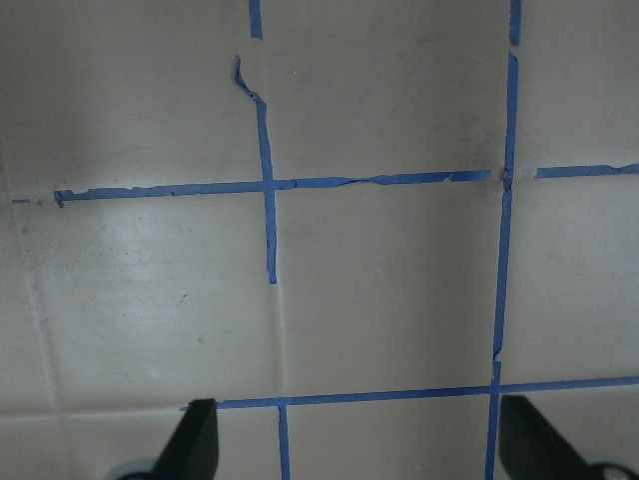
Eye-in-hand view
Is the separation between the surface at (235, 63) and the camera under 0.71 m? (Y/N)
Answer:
Y.
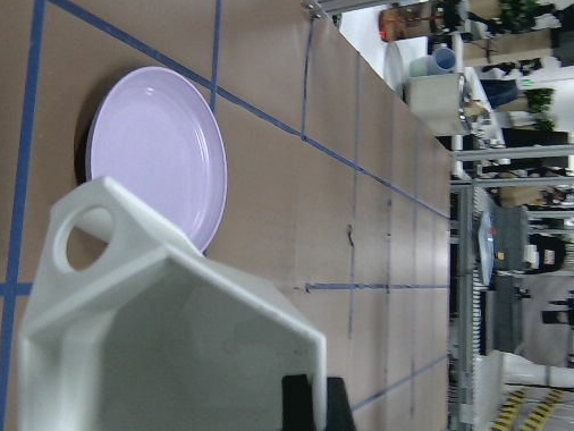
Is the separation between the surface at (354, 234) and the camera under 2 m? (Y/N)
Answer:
Y.
